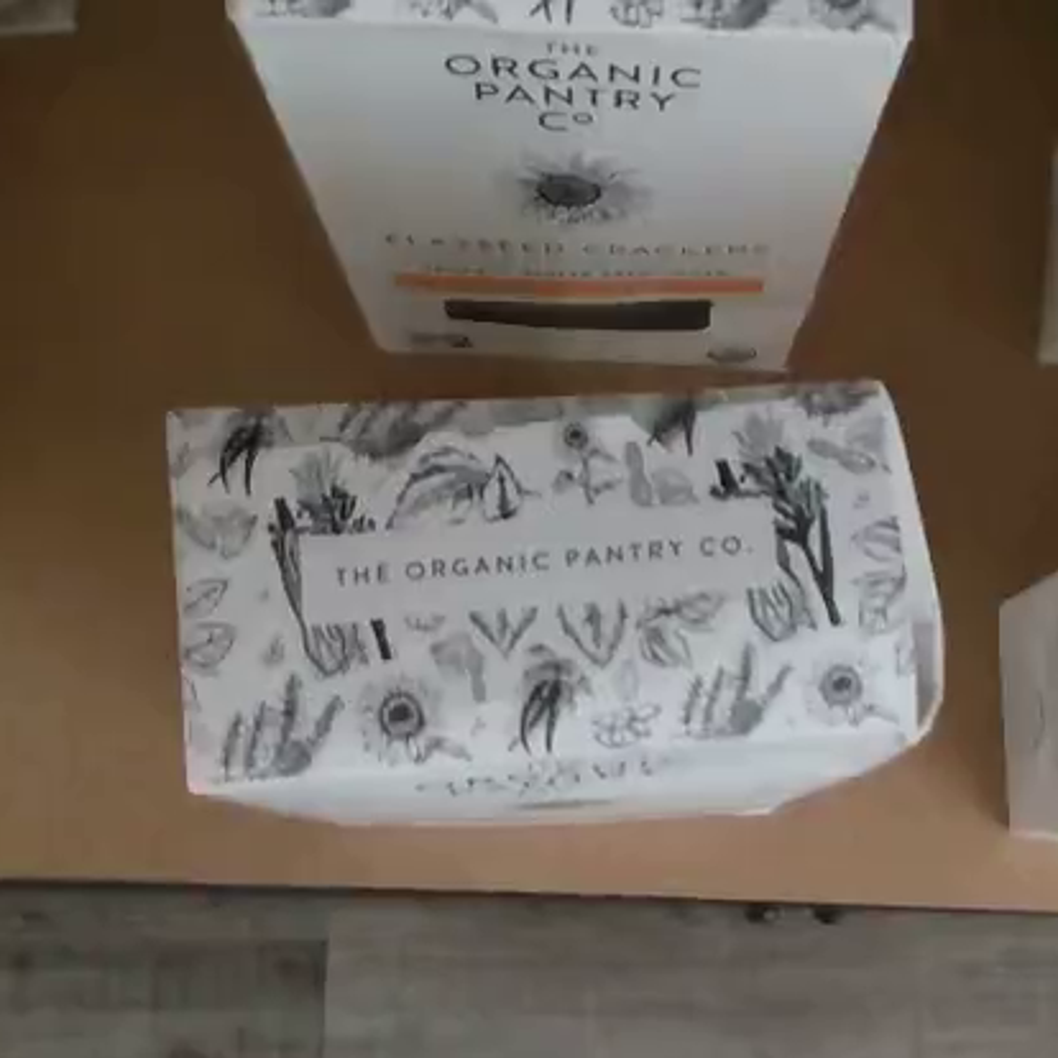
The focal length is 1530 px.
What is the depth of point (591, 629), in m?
0.245
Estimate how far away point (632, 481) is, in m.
0.246
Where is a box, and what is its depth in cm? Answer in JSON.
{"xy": [612, 180], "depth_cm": 32.7}
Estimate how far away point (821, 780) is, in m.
0.322
